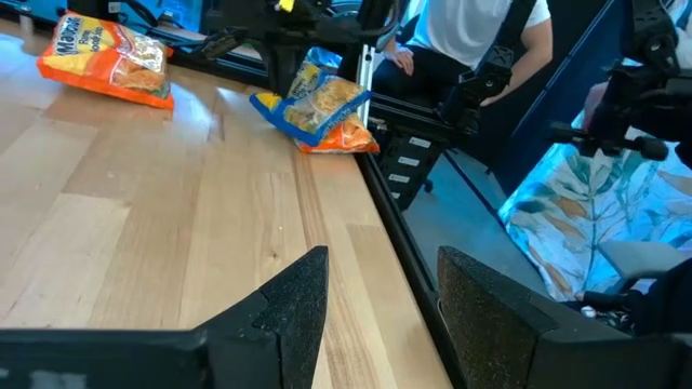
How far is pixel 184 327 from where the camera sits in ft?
0.712

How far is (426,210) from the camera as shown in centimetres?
216.4

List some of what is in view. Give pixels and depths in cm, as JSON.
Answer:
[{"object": "person", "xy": [465, 26], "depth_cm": 151.6}]

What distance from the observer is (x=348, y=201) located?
0.398 m

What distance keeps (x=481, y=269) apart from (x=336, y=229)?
0.268 m

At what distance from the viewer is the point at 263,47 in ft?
1.337

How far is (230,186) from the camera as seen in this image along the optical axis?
1.122 ft

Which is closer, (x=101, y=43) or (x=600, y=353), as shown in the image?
(x=600, y=353)

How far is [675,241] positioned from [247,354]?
216.3 centimetres

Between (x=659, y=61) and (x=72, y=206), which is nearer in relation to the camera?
(x=72, y=206)

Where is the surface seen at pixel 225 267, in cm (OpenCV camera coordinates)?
(-9.4, 5.3, 26.5)

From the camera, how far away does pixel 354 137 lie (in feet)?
1.536

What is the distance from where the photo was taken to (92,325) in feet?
0.652

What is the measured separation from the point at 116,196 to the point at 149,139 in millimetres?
94

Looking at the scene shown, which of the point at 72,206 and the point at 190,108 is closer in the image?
the point at 72,206

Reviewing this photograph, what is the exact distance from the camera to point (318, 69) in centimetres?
47.3

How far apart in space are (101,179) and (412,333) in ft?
0.935

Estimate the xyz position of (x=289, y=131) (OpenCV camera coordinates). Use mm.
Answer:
(-75, -83, 437)
